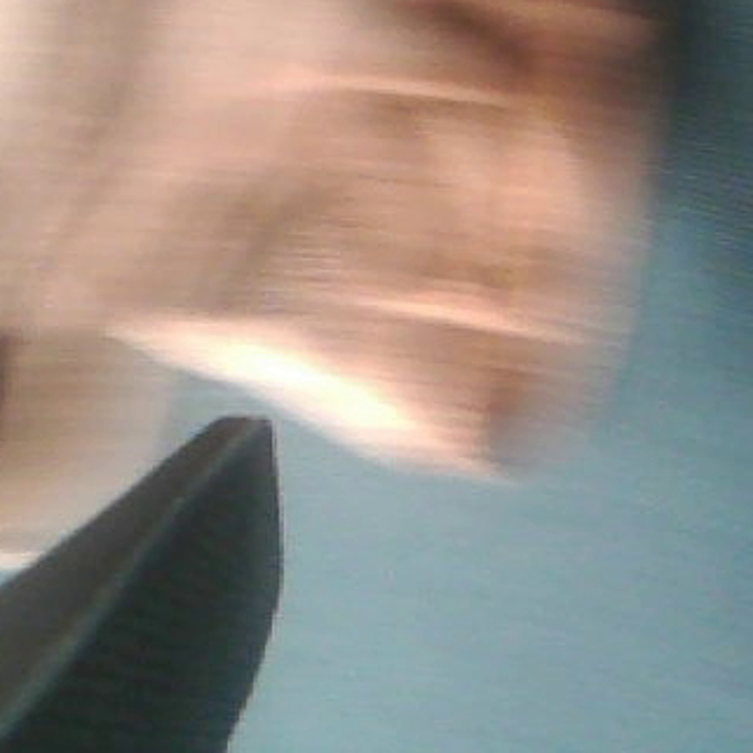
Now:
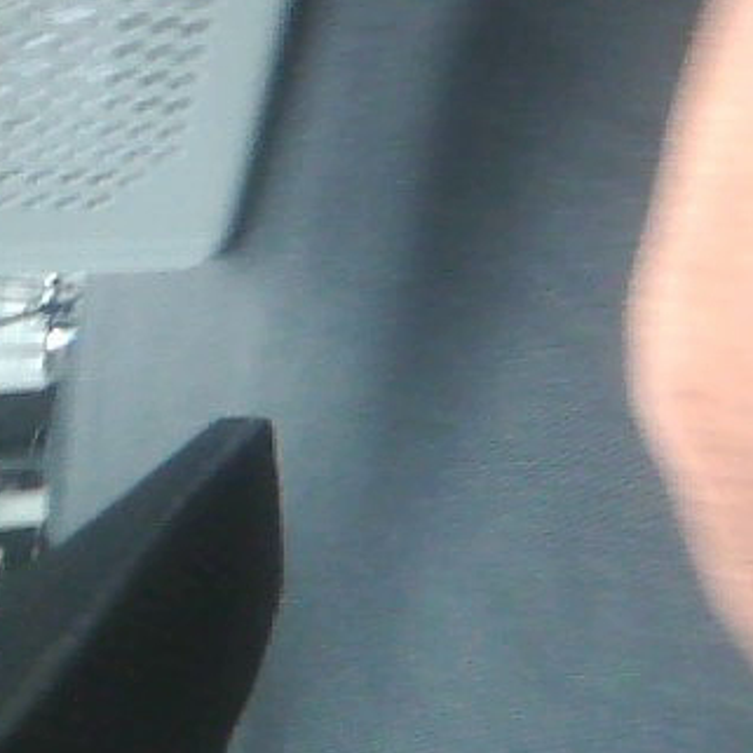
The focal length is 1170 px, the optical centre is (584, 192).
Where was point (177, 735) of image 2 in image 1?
on the gripper
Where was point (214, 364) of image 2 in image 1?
out of view
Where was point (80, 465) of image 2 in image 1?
out of view
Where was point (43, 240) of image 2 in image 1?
out of view
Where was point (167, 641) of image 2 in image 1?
on the gripper
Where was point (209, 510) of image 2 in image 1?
on the gripper
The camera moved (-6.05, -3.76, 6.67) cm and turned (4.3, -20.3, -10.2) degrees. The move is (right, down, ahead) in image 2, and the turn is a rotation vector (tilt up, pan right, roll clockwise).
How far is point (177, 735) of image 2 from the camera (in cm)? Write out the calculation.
In image 1: it moves with the camera, so can't triangulate
Depth: about 9.3 cm
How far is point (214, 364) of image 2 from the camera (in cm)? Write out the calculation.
In image 1: out of view, so can't triangulate
Depth: about 40.3 cm
